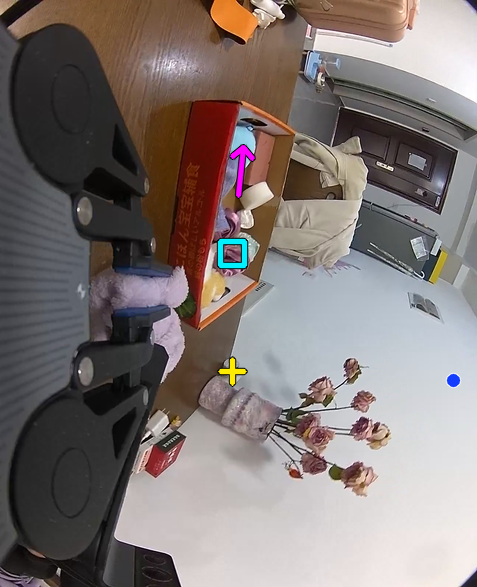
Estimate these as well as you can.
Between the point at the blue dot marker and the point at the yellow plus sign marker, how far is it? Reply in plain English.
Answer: Straight-line distance, the point at the yellow plus sign marker to the point at the blue dot marker: 130.2 cm.
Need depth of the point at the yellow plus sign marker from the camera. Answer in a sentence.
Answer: The distance from the camera to the point at the yellow plus sign marker comes out to 82.9 cm.
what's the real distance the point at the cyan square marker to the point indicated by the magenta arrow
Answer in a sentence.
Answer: The actual distance between the point at the cyan square marker and the point indicated by the magenta arrow is close to 18.0 cm.
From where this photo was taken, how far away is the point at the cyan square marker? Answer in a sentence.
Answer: The distance between the lens and the point at the cyan square marker is 46.5 cm.
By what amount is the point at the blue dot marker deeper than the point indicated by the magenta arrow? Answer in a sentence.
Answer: The front-to-back separation from the point indicated by the magenta arrow back to the point at the blue dot marker is 74.3 cm.
